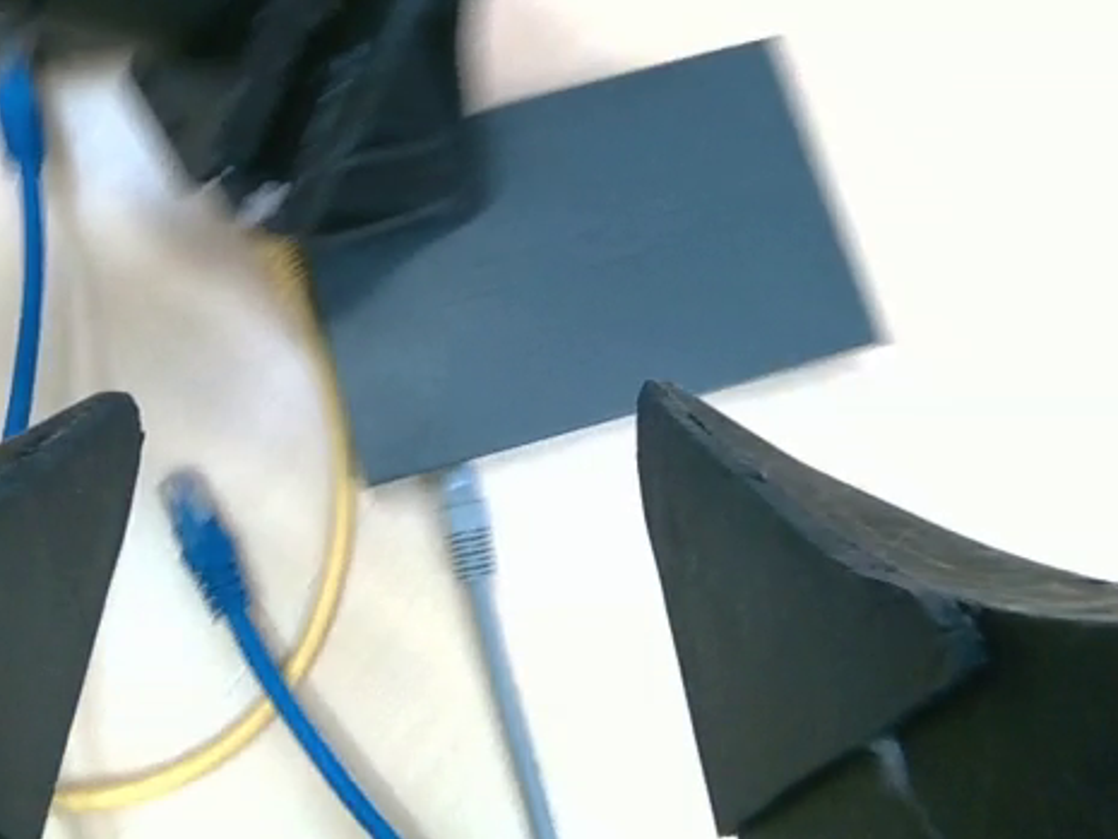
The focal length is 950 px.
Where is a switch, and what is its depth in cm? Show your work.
Pixel: (607, 258)
Endpoints: (328, 329), (827, 184)
Apparent size = √((827 − 328)² + (329 − 184)²) = 520 px
Physical size ≈ 15.1 cm
Distance from the camera = focal length × physical size / apparent size = 950 × 15.1 / 520 = 27.6 cm
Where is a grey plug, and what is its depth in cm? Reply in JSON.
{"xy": [470, 527], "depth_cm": 26.9}
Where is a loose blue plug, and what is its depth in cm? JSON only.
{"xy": [200, 546], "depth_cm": 27.1}
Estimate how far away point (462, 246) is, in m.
0.272
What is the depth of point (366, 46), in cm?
18.8
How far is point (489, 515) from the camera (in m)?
0.279
